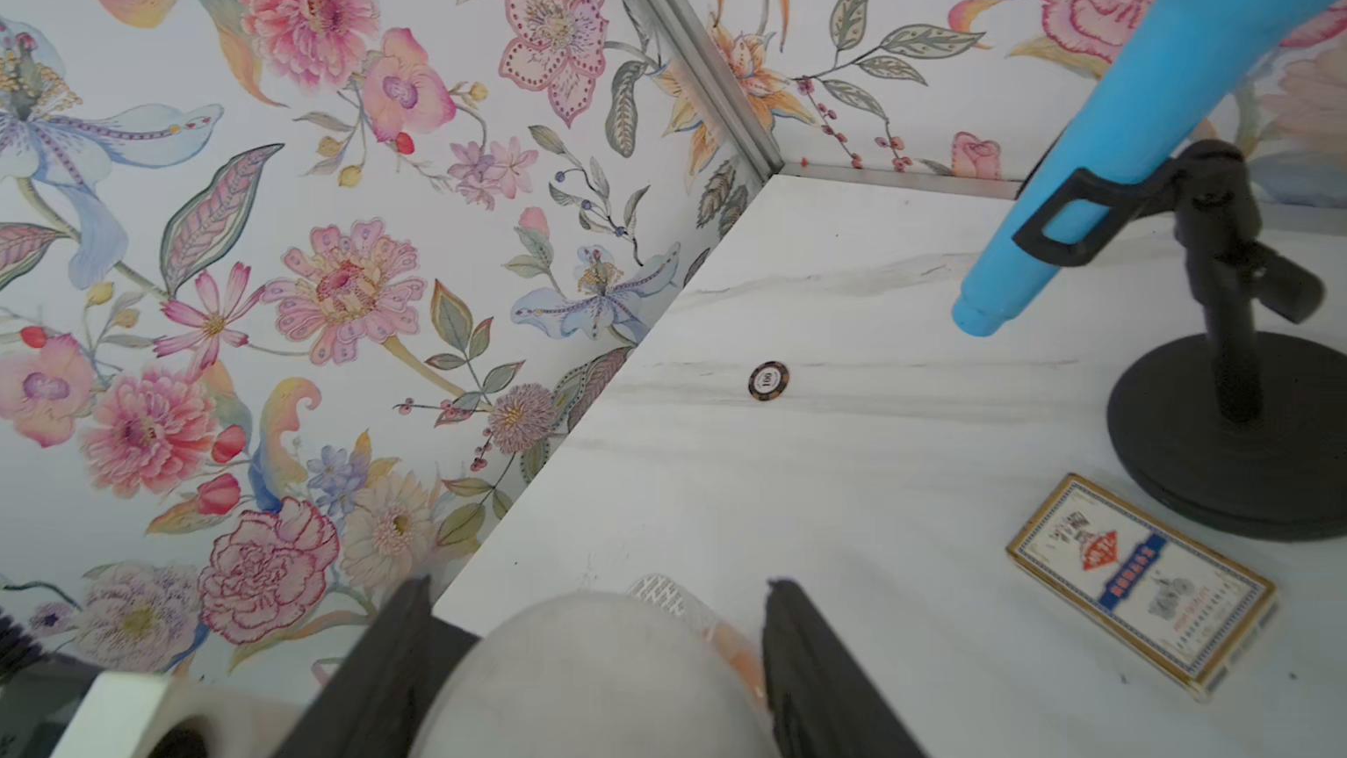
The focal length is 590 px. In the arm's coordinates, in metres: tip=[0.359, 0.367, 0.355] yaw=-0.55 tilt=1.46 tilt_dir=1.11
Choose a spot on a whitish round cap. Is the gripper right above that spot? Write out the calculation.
Whitish round cap: pixel (594, 697)
Where the gripper would land: (602, 626)
Error right in the picture: about 0.005 m
Error up in the picture: about -0.014 m
Picture right, in the arm's axes = (cos(yaw), sin(yaw)) = (cos(-0.55), sin(-0.55)) = (0.853, -0.523)
Picture up, in the arm's axes = (-sin(yaw), cos(yaw)) = (0.523, 0.853)
Move = error right * picture right + error up * picture up = 0.005 * (0.853, -0.523) + (-0.014) * (0.523, 0.853) = (-0.003, -0.015) m
Target = tip + move = (0.359, 0.367) + (-0.003, -0.015) = (0.356, 0.352) m
Distance to move = sqrt((-0.003)^2 + (-0.015)^2) = 0.015 m
Lined up (within 0.02 m)? 0.015 < 0.02, so yes
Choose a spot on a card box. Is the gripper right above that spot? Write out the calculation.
Card box: pixel (1144, 588)
Where the gripper would land: (602, 626)
Error right in the picture: about 0.104 m
Error up in the picture: about 0.118 m
Picture right, in the arm's axes = (cos(yaw), sin(yaw)) = (cos(-0.55), sin(-0.55)) = (0.853, -0.523)
Picture up, in the arm's axes = (-sin(yaw), cos(yaw)) = (0.523, 0.853)
Move = error right * picture right + error up * picture up = 0.104 * (0.853, -0.523) + 0.118 * (0.523, 0.853) = (0.150, 0.046) m
Target = tip + move = (0.359, 0.367) + (0.150, 0.046) = (0.509, 0.413) m
Distance to move = sqrt(0.150^2 + 0.046^2) = 0.157 m
Lined up (within 0.02 m)? 0.157 >= 0.02, so no
